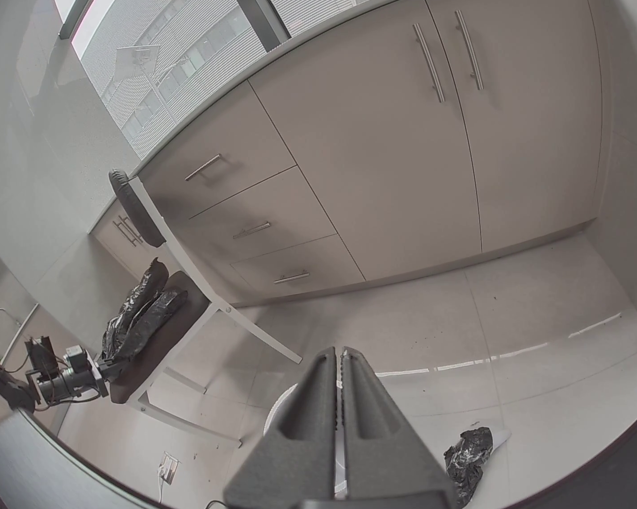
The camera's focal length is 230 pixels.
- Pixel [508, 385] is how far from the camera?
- Around 427 millimetres
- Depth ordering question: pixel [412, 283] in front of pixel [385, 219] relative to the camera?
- No
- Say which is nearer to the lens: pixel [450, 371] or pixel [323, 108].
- Pixel [323, 108]
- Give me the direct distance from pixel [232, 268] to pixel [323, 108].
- Around 666 millimetres
